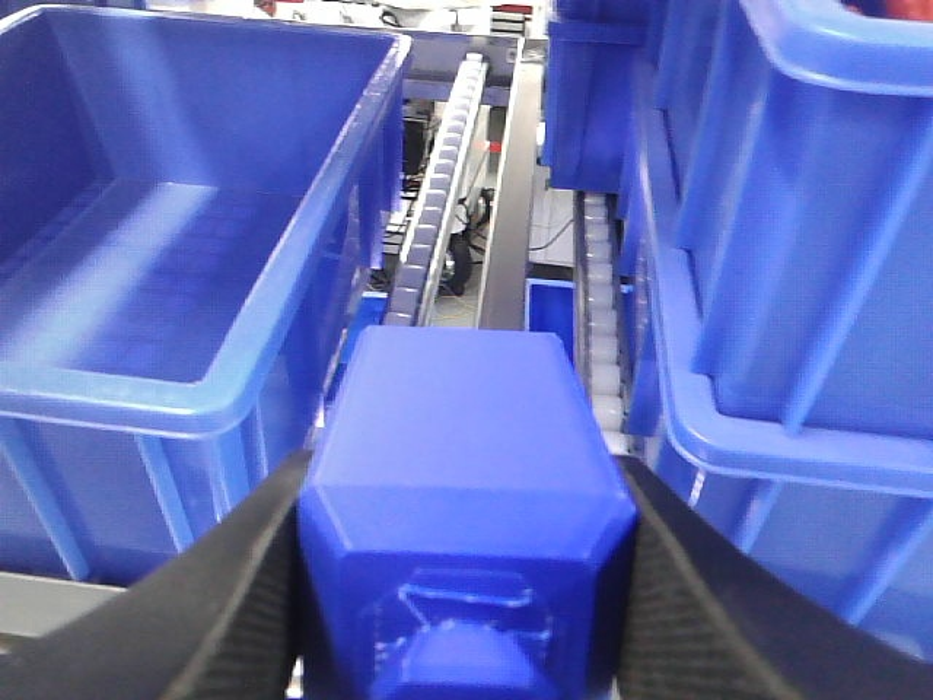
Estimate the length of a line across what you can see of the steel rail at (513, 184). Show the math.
True span ≈ 4.2 cm
Opposite edges: (496, 182), (535, 187)
Span in the image = sqrt((535 - 496)^2 + (187 - 182)^2) = 39 px
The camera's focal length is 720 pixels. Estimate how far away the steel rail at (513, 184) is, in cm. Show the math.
Distance = focal length * true span / span in the image = 720 * 4.2 / 39 = 77.5 cm
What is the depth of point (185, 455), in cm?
32.3
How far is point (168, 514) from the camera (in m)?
0.343
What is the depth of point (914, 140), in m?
0.218
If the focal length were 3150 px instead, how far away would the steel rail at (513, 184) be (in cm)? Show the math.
Distance = focal length * true span / span in the image = 3150 * 4.2 / 39 = 339.2 cm
